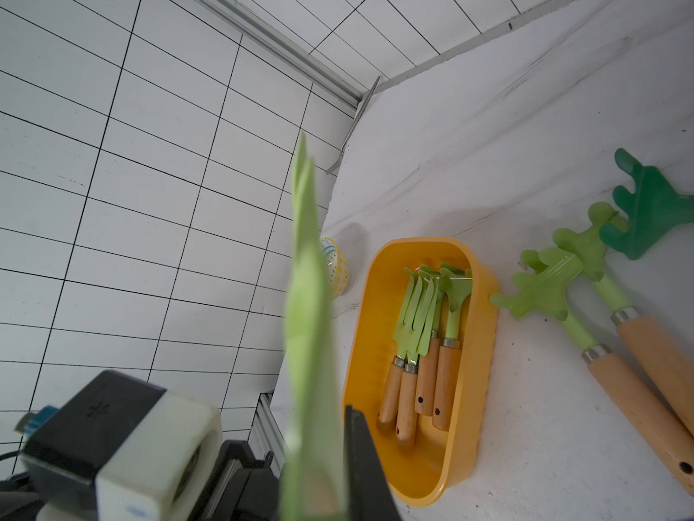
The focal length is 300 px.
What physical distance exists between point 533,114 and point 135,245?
0.648m

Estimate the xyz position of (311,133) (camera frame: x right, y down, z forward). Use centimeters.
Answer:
(-8.6, -27.7, 69.1)

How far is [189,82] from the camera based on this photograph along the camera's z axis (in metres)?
0.548

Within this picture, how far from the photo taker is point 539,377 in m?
0.278

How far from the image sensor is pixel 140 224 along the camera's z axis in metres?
0.535

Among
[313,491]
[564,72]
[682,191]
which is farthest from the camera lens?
[564,72]

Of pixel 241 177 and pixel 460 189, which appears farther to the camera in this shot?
pixel 241 177

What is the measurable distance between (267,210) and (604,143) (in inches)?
22.19

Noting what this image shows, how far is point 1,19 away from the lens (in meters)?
0.413

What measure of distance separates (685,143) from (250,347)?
0.711m

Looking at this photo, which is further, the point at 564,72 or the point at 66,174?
the point at 66,174

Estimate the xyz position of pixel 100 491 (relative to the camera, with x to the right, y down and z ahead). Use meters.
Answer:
(-0.065, 0.057, 0.076)

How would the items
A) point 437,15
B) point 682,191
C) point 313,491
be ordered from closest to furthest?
point 313,491, point 682,191, point 437,15

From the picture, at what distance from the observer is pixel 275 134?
0.648 m

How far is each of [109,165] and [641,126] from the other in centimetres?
71.0

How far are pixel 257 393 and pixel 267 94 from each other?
634mm

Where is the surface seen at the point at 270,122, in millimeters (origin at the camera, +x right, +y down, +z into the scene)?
(-169, -279, 639)

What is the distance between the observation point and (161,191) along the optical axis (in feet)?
1.789

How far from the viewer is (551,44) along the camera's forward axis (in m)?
0.349

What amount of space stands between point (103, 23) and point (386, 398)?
2.304 ft

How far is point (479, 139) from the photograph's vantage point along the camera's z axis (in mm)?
397

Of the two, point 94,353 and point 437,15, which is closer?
point 437,15

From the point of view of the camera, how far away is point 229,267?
0.629 m
